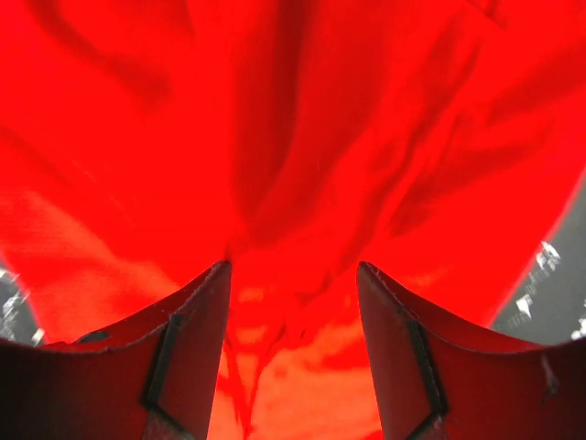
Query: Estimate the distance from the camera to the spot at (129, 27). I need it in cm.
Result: approx. 11.9 cm
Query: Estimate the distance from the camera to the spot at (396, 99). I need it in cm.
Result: approx. 13.0 cm
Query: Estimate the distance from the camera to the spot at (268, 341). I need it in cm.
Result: approx. 19.6 cm
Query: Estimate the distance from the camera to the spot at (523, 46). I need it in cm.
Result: approx. 11.7 cm
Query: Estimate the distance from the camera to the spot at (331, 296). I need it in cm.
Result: approx. 17.7 cm
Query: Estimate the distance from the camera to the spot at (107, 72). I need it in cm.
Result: approx. 13.0 cm
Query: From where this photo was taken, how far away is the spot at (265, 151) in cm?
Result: approx. 14.1 cm
